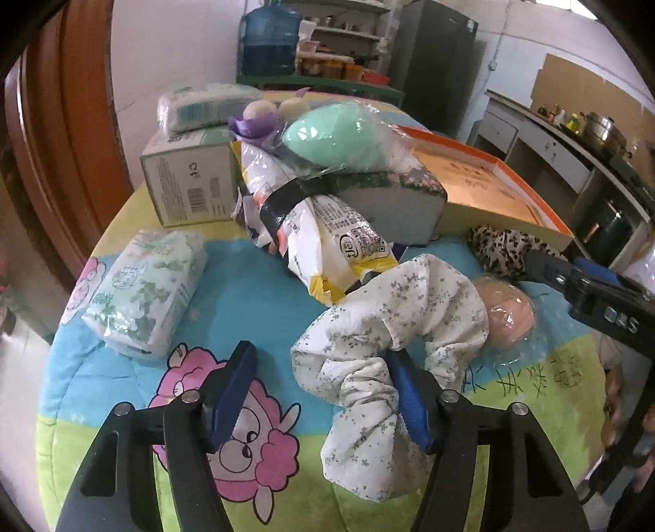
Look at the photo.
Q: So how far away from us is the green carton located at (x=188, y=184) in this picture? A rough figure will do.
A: 0.15 m.
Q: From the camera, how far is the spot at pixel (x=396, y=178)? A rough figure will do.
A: 0.14 m.
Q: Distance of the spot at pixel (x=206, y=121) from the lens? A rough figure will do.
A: 0.14 m.
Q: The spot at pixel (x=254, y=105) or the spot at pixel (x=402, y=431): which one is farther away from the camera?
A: The spot at pixel (x=254, y=105).
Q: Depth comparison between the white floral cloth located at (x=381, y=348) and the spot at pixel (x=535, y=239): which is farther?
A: The spot at pixel (x=535, y=239).
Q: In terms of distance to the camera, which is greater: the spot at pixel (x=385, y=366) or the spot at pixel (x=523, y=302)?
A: The spot at pixel (x=523, y=302).
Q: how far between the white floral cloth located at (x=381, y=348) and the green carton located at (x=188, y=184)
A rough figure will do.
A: 0.16 m.
